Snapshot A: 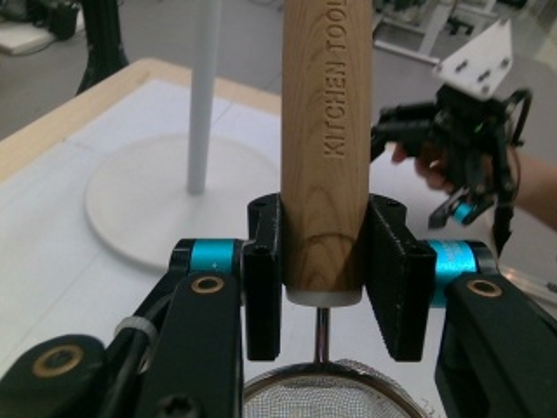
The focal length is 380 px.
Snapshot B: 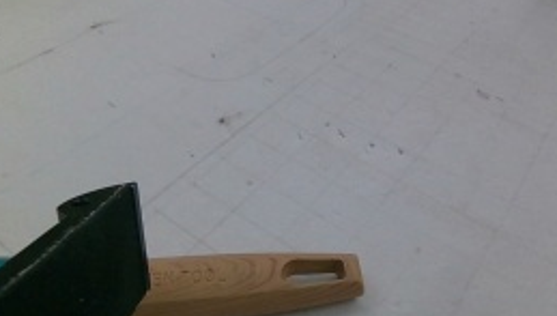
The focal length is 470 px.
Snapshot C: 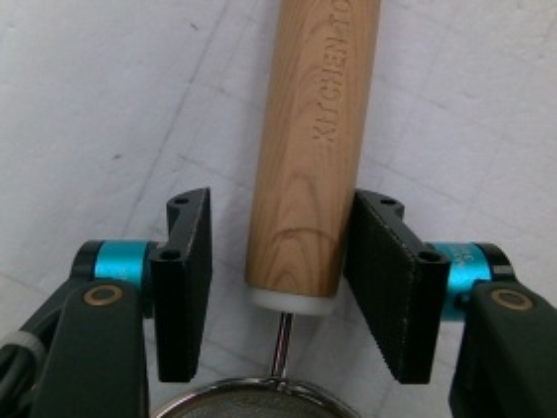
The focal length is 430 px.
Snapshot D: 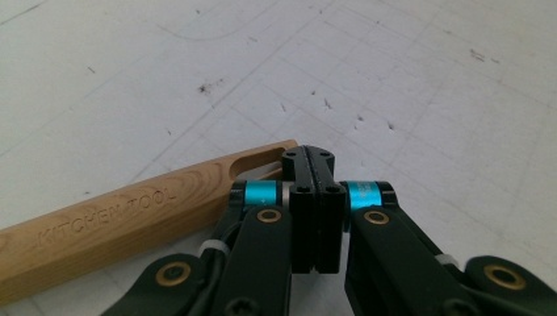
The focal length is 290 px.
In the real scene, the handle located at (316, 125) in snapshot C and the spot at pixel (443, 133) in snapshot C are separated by 3.7 cm, point to point.
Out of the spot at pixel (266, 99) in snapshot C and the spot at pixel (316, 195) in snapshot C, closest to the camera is the spot at pixel (316, 195) in snapshot C.
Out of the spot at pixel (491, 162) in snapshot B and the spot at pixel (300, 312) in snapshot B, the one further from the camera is the spot at pixel (491, 162) in snapshot B.
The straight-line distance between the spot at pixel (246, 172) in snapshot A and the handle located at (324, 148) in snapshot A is 33.9 cm.
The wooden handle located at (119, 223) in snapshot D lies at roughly 9.0 cm from the camera.
